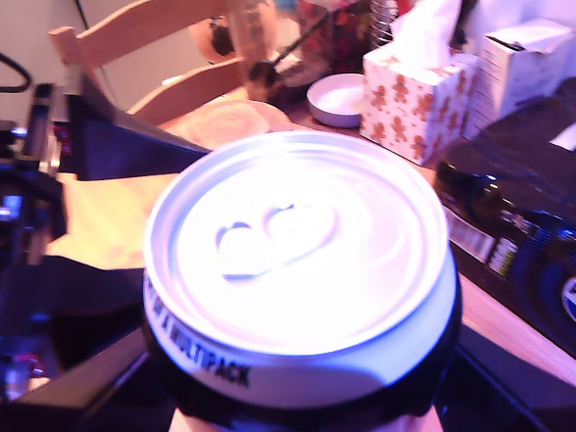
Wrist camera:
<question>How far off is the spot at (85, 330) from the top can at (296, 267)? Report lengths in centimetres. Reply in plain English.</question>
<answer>The distance separating the top can at (296, 267) and the spot at (85, 330) is roughly 13.4 centimetres.</answer>
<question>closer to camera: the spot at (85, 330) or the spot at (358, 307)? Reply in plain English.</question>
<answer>From the camera's viewpoint, the closer of the spot at (85, 330) and the spot at (358, 307) is the spot at (358, 307).</answer>
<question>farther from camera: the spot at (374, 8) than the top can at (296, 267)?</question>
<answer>yes</answer>
